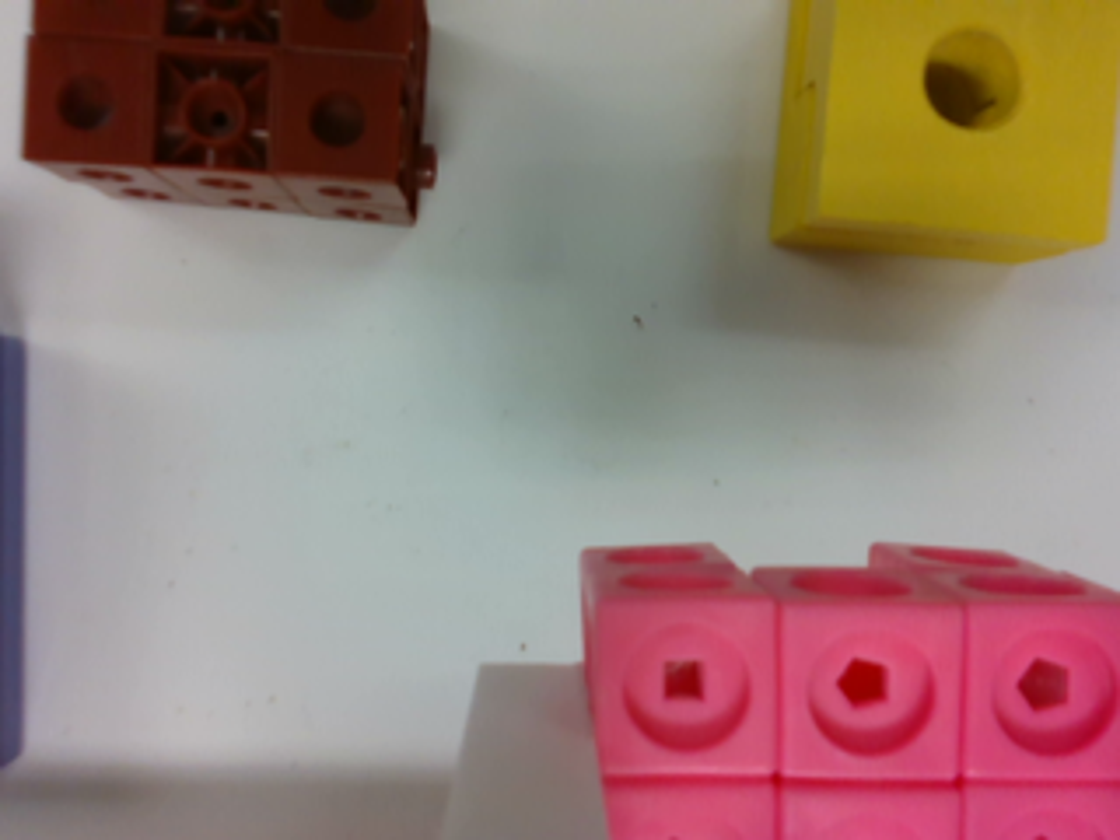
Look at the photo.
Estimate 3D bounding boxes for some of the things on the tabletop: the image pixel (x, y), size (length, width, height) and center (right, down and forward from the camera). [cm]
dark red cube block: [348, 145], [2.2, 2.1, 3.8], [-3.4, -4.6, 18.5] cm
dark red cube block: [215, 103], [2.1, 1.8, 3.9], [-5.4, -4.7, 18.3] cm
dark red cube block: [89, 106], [2.0, 1.8, 3.8], [-7.2, -4.8, 18.3] cm

